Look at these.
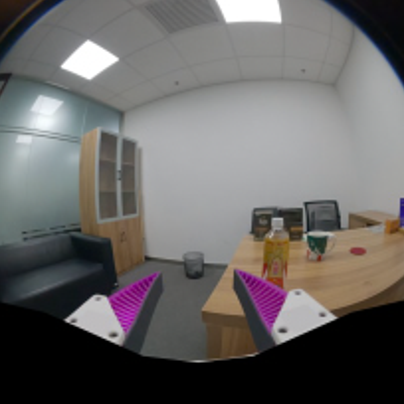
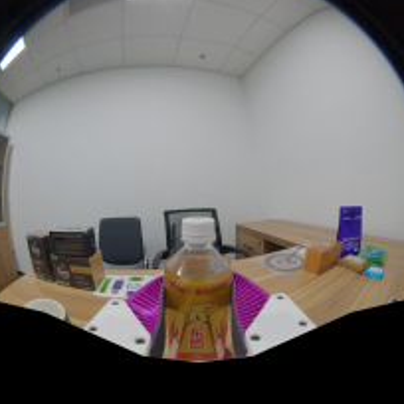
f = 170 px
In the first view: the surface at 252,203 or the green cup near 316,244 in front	green cup near 316,244
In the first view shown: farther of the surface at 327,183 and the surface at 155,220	surface at 155,220
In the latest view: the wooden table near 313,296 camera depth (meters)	0.3
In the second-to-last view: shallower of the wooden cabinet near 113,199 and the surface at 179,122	wooden cabinet near 113,199
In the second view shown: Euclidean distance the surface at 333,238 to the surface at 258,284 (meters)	0.6
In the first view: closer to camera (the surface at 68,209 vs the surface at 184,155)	surface at 68,209
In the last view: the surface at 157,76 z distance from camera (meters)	1.5
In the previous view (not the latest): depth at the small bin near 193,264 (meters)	1.9
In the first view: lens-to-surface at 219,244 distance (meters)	2.2
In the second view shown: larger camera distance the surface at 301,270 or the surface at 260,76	surface at 260,76
